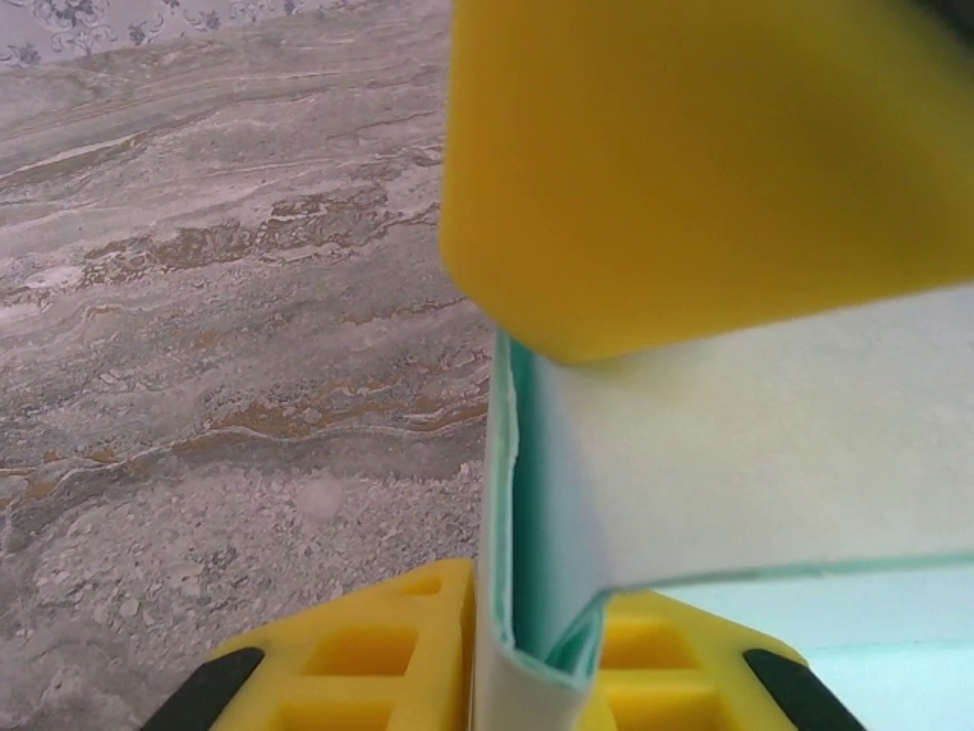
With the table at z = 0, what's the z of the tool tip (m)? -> The drop is 0.051 meters.
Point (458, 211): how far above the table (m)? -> It's 0.116 meters up.
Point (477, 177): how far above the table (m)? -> Its height is 0.120 meters.
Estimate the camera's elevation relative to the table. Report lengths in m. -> It's 0.141 meters up.
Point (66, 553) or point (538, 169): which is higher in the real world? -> Point (538, 169) is higher.
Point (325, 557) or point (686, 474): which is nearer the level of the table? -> It's point (325, 557).
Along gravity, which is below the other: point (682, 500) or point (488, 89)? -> Point (682, 500) is lower.
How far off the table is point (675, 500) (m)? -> Its height is 0.099 meters.
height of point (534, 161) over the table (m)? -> Its height is 0.123 meters.
